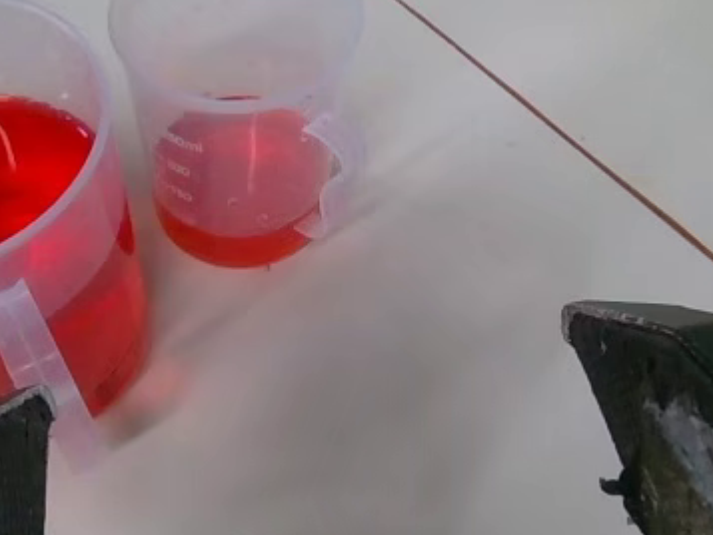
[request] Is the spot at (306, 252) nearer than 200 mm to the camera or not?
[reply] No.
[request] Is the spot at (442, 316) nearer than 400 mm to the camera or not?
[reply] Yes.
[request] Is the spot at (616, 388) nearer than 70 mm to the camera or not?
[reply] No.
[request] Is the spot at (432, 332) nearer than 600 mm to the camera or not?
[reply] Yes.
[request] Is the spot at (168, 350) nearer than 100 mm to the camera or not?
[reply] No.
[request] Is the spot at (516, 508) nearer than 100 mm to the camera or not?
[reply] No.
